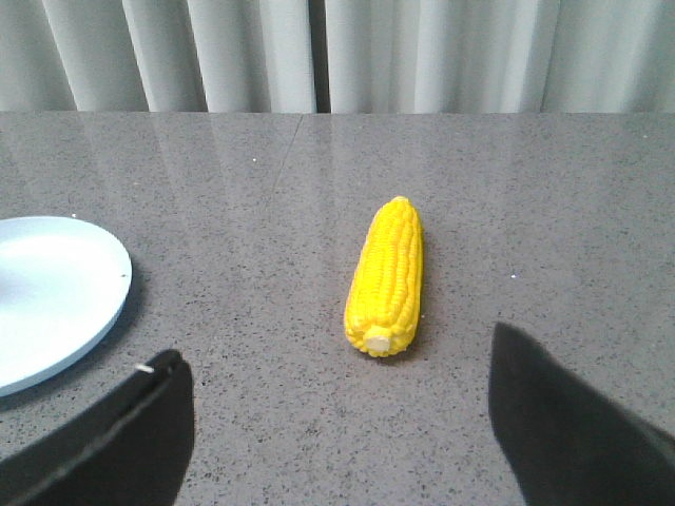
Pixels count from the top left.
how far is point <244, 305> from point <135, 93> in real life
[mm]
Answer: Roughly 486 mm
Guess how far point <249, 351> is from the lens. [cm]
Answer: Roughly 37.1 cm
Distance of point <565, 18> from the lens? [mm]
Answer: Roughly 637 mm
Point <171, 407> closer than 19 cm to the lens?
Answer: Yes
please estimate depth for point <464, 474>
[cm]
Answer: Roughly 29.2 cm
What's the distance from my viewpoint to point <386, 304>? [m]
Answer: Roughly 0.339 m
